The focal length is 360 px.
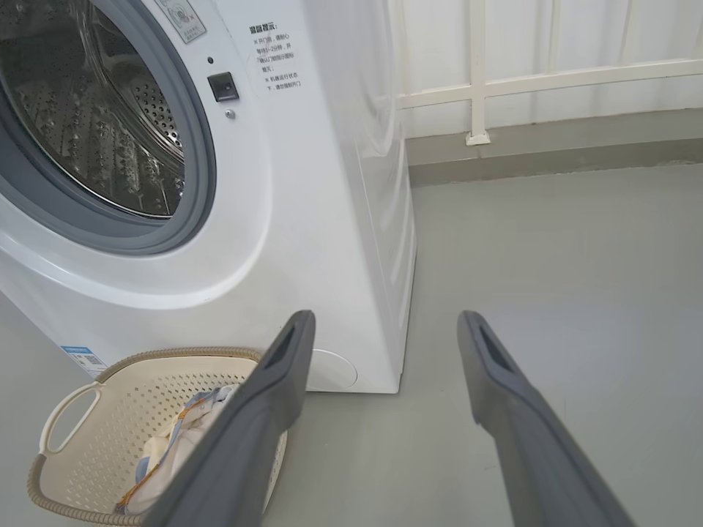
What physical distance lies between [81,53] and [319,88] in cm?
50.8

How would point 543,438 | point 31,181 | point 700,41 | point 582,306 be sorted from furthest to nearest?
point 700,41 → point 582,306 → point 31,181 → point 543,438

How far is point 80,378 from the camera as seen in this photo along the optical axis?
736 mm

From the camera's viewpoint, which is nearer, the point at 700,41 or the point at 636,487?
the point at 636,487

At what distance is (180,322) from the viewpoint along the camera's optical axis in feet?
1.652

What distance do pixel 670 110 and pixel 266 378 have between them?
134.7 cm

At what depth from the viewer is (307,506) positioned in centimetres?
44.7

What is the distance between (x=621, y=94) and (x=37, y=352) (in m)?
1.618

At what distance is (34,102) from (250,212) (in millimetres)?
371

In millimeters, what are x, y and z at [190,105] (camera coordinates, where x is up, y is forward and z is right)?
(138, 323, -140)

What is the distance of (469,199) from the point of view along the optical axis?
0.941m

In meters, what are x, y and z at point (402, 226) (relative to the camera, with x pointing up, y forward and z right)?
(0.061, 0.597, 0.084)

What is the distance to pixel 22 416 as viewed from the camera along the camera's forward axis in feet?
2.259

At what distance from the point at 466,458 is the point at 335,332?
0.745ft

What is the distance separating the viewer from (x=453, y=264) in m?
0.745

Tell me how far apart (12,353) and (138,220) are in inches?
27.81

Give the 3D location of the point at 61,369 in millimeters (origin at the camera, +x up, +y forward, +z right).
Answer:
(-219, 771, -599)

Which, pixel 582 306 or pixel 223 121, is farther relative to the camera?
pixel 582 306

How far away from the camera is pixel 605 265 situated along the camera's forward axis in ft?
2.107

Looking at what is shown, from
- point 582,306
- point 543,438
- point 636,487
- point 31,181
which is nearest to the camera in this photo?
point 543,438

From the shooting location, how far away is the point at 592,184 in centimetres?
86.8

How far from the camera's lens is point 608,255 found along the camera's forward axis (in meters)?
0.662

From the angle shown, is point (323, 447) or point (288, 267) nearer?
point (288, 267)
